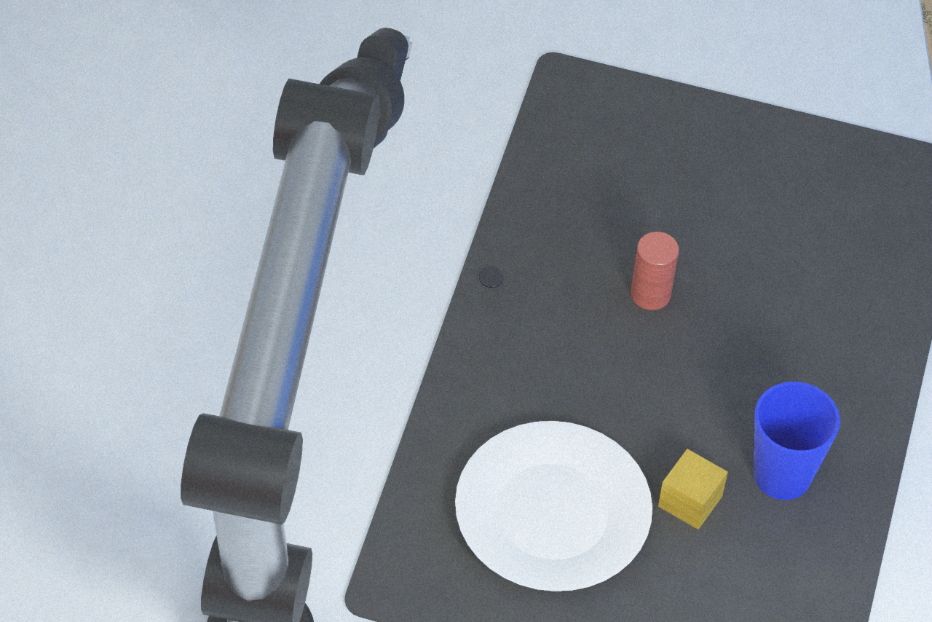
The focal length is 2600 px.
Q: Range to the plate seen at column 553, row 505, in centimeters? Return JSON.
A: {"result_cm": 230}
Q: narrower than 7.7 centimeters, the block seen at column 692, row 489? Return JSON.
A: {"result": true}
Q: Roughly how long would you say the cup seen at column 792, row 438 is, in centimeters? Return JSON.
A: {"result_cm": 11}
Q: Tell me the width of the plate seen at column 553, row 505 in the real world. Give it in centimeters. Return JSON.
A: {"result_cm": 17}
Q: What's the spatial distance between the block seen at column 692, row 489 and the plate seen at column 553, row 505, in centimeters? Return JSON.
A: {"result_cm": 12}
